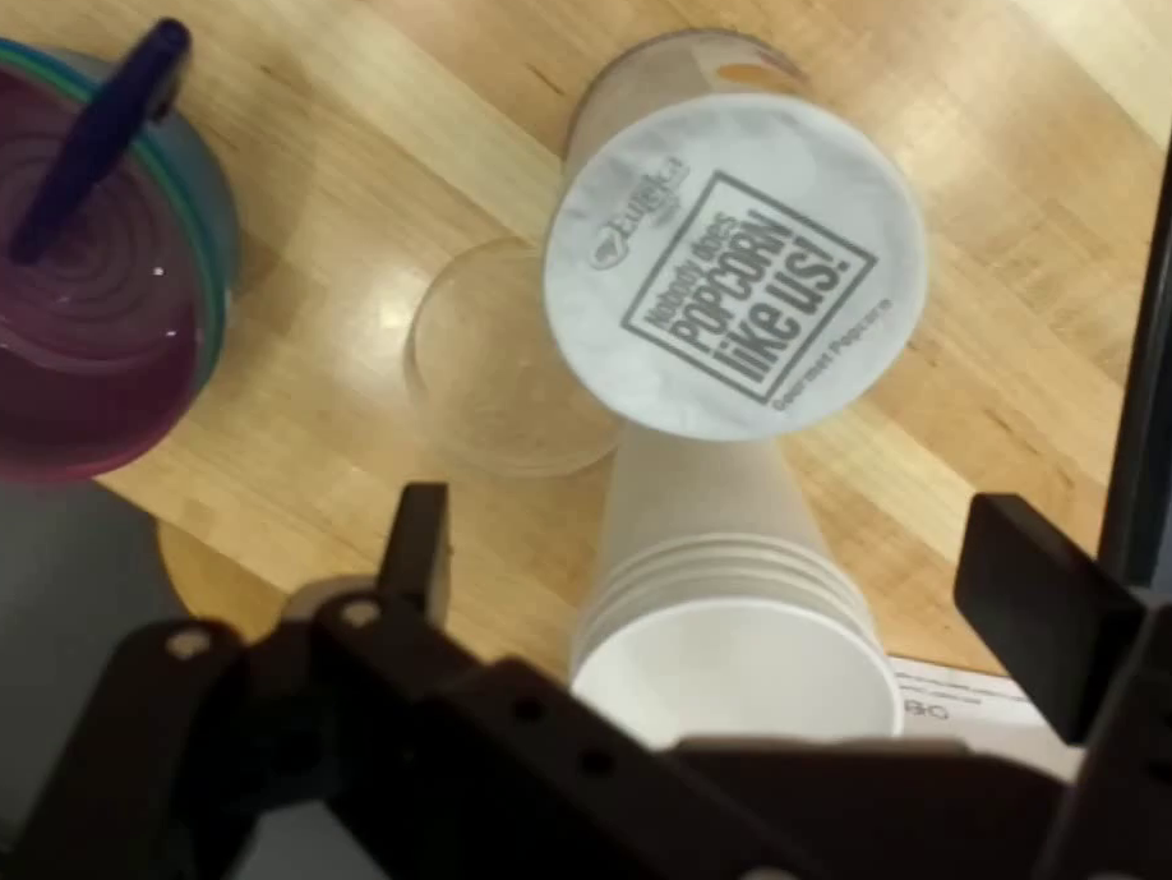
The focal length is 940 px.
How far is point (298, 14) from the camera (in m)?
0.260
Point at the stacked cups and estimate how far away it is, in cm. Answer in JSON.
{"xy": [736, 676], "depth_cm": 21.7}
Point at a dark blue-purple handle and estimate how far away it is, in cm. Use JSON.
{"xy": [102, 138], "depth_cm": 19.5}
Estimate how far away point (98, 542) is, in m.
1.694
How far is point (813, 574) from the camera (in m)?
0.219
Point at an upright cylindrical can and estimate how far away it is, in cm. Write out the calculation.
Position in the image: (736, 266)
Opposite edges: (544, 266), (926, 266)
Size in the image = 926 - 544 = 382 px
True size ≈ 7.5 cm
Distance = focal length * true size / size in the image = 940 * 7.5 / 382 = 18.5 cm
